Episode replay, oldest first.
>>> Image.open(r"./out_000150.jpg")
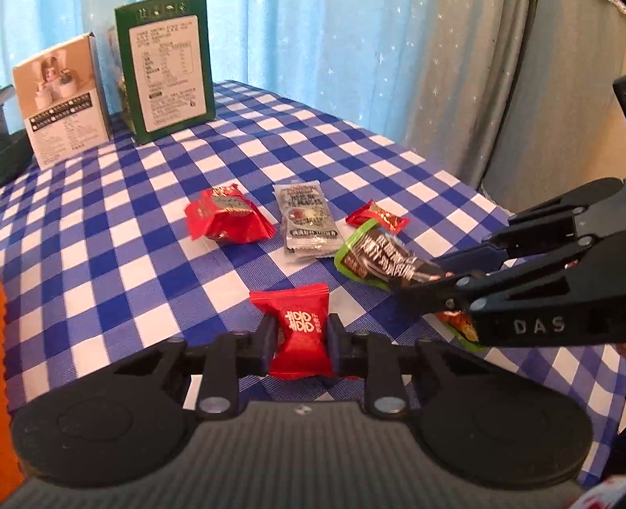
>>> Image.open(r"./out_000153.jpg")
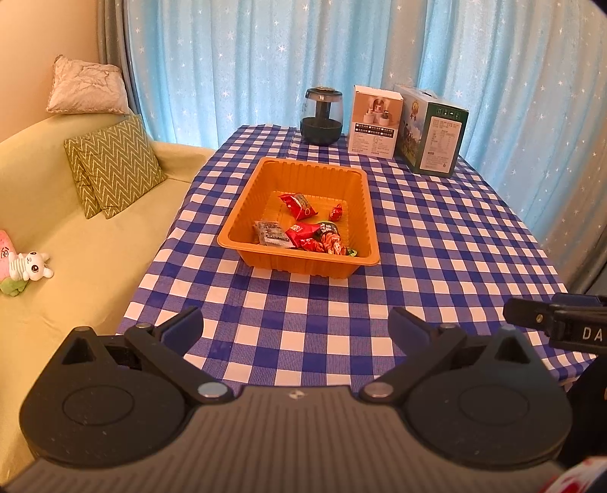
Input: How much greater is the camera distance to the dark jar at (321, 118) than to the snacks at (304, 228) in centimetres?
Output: 32.8 cm
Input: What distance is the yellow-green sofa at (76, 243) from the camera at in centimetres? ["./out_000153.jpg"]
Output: 89.2 cm
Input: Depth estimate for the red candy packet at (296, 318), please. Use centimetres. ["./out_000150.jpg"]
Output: 14.6 cm
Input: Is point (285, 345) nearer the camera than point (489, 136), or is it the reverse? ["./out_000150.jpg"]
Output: point (285, 345)
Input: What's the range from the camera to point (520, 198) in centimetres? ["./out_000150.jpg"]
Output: 92.4 cm
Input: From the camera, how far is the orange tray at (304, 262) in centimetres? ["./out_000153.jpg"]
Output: 39.0 cm
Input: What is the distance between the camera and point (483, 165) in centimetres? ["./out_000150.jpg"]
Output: 104.7 cm
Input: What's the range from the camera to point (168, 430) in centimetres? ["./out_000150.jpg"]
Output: 4.9 cm
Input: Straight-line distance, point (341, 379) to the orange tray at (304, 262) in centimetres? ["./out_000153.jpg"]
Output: 16.6 cm
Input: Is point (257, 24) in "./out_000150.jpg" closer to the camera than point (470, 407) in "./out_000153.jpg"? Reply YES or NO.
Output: NO
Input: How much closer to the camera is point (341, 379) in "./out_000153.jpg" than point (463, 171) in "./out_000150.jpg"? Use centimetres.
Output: 81.9 cm
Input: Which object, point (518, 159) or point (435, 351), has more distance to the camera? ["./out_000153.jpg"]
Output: point (518, 159)
